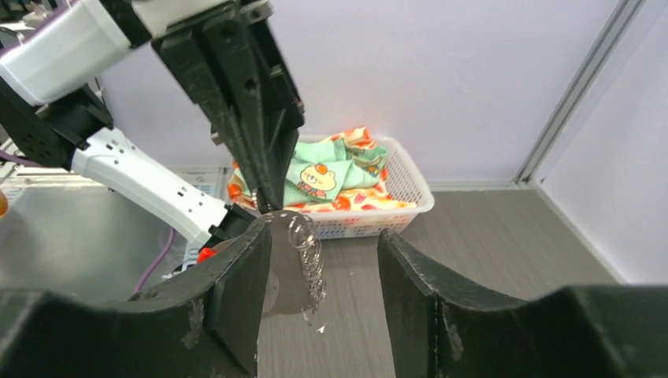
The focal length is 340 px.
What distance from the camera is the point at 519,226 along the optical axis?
0.761 meters

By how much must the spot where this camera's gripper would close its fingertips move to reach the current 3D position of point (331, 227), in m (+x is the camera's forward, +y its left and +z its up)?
(0.479, -0.005, -0.046)

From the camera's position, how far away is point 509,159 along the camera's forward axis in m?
0.911

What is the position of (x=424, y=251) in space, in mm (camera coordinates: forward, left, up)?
(675, -187, -116)

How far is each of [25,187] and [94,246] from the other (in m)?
0.248

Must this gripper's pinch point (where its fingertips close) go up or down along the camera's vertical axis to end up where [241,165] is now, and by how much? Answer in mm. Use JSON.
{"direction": "up", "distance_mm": 36}

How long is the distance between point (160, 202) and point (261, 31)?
30.7cm

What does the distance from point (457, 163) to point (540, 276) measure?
0.344m

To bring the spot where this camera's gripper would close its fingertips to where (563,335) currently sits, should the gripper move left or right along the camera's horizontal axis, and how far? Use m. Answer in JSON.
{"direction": "right", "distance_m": 0.029}

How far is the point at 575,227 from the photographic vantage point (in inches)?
30.67

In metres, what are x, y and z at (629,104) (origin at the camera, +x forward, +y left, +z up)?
(0.677, -0.603, 0.179)

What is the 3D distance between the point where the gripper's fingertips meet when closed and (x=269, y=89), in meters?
0.135

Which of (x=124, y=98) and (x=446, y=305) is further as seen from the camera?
(x=124, y=98)

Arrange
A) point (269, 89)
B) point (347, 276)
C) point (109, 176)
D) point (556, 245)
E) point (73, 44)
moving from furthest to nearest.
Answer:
1. point (556, 245)
2. point (347, 276)
3. point (109, 176)
4. point (73, 44)
5. point (269, 89)

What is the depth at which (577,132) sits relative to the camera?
0.794 metres

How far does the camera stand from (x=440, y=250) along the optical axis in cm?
68.2

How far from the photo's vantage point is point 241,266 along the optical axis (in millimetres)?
101

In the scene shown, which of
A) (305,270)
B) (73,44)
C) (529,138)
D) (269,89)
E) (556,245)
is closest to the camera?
(305,270)

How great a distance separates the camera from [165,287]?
0.081 metres

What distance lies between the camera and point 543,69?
747 mm

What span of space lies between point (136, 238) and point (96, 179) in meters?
0.226

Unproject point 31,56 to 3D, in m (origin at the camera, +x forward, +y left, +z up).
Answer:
(0.336, 0.297, 0.136)

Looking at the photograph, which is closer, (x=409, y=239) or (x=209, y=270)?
(x=209, y=270)

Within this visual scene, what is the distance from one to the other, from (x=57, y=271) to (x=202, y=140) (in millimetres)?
352

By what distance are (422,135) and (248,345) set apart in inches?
30.47

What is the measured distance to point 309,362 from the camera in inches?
19.44

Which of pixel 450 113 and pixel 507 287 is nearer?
pixel 507 287
